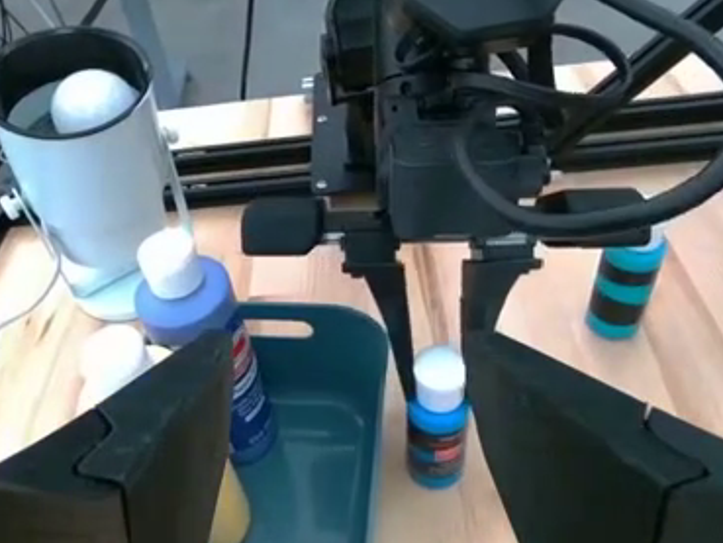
Ignoring sideways offset, the small blue bottle at (629,265) is ahead of the fingertips along the approach axis by 10.2 in.
Seen from the wrist camera, the small blue bottle at (629,265) is offset from the fingertips by 7.5 in right.
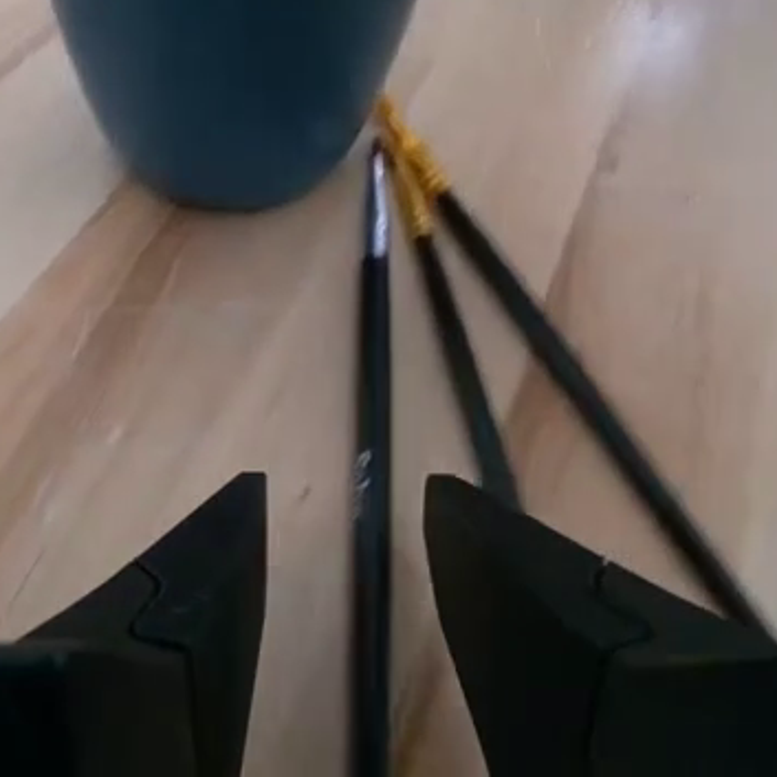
Ignoring sideways offset, the dark cup is ahead of the fingertips along the approach axis by 1.3 in.
Seen from the wrist camera, the dark cup is offset from the fingertips by 0.8 in left.
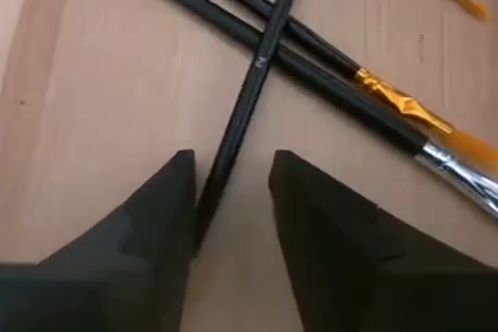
Ignoring sideways offset, the gold ferrule at (378,88) is ahead of the fingertips along the approach axis by 0.5 in.
Seen from the wrist camera, the silver metal ferrule at (496,196) is offset from the fingertips by 2.5 in right.
